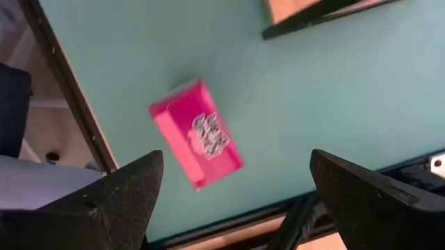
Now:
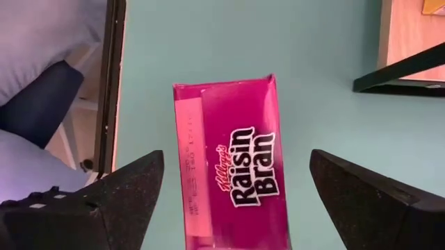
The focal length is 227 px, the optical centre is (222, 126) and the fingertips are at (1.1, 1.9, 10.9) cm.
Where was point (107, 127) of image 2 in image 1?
[94, 138]
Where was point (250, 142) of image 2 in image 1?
[204, 122]
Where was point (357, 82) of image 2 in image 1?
[265, 33]
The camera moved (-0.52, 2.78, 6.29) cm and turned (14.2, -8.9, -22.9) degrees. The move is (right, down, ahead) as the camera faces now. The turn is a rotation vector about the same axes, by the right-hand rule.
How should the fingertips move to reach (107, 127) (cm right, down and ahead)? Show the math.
Same point in image 1: (94, 138)
Lens distortion: small
With the camera's turn undone = (94, 138) rotated by (-14.2, 8.9, 22.9) degrees = (129, 150)
Shift in y = 150 − 127 = 23 px
Pixels from centre = 150 − 126 = 24 px
Depth = (focal length × move down − pixels from centre × move ahead) / shift = (227 × 2.78 − 24 × 6.29) / 23 = (631.06 − 150.96) / 23 = 480.1 / 23 = 20.9 cm
Right of the camera = (x − centre x) × depth / focal length = (107 − 222) × 20.9 / 227 = -10.6 cm
Down from the camera = (y − centre y) × depth / focal length = (127 − 126) × 20.9 / 227 = 0.1 cm
Offset = (right, down, depth) − fingertips = (-10.6, 0.1, 20.9) − (1.1, 1.9, 10.9) = (-11.7, -1.8, 10.0) cm
Would closing now pinch that exact spot? no
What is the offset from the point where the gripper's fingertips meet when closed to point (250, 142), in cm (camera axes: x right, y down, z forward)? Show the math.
Same point in image 1: (204, 122)
Lens distortion: small
With the camera's turn undone = (204, 122) rotated by (-14.2, 8.9, 22.9) degrees = (230, 178)
Shift in y = 178 − 142 = 36 px
Pixels from centre = 178 − 126 = 52 px
Depth = (focal length × move down − pixels from centre × move ahead) / shift = (227 × 2.78 − 52 × 6.29) / 36 = (631.06 − 327.08) / 36 = 303.98 / 36 = 8.4 cm
Right of the camera = (x − centre x) × depth / focal length = (250 − 222) × 8.4 / 227 = 1.0 cm
Down from the camera = (y − centre y) × depth / focal length = (142 − 126) × 8.4 / 227 = 0.6 cm
Offset = (right, down, depth) − fingertips = (1.0, 0.6, 8.4) − (1.1, 1.9, 10.9) = (-0.1, -1.3, -2.5) cm
Would closing now pinch that exact spot? no
